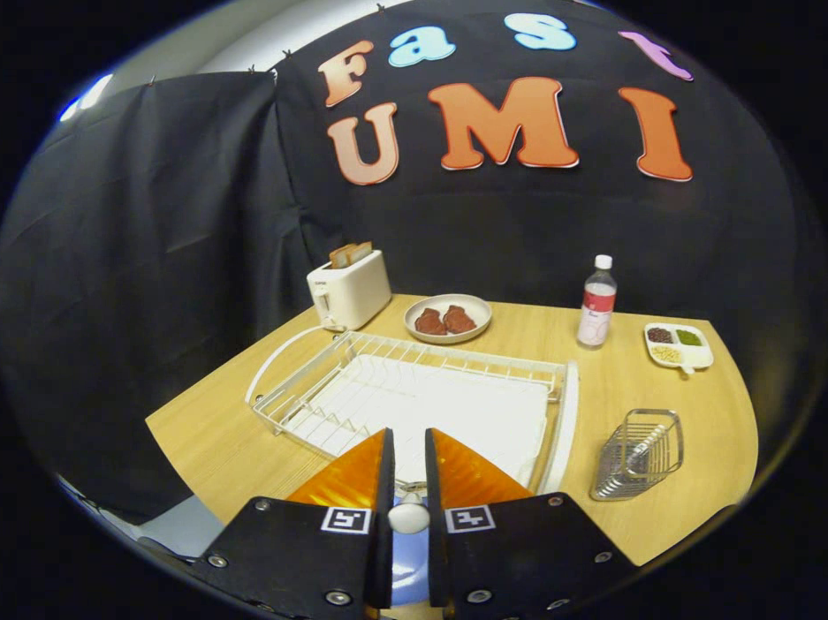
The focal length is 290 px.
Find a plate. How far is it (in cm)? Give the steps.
Position in the image: (479, 312)
Edge pixels: (405, 323), (490, 315)
Apparent span = sqrt((490 - 405)^2 + (323 - 315)^2) = 85 px
True span ≈ 18.8 cm
Depth = focal length * true span / apparent span = 290 * 18.8 / 85 = 64.1 cm
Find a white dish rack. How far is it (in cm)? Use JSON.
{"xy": [381, 382], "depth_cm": 45.5}
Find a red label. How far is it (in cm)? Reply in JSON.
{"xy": [600, 303], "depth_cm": 40.4}
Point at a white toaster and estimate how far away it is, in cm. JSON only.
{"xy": [349, 290], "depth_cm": 60.2}
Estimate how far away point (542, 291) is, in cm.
68.8
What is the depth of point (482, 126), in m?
0.543
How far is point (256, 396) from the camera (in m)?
0.448
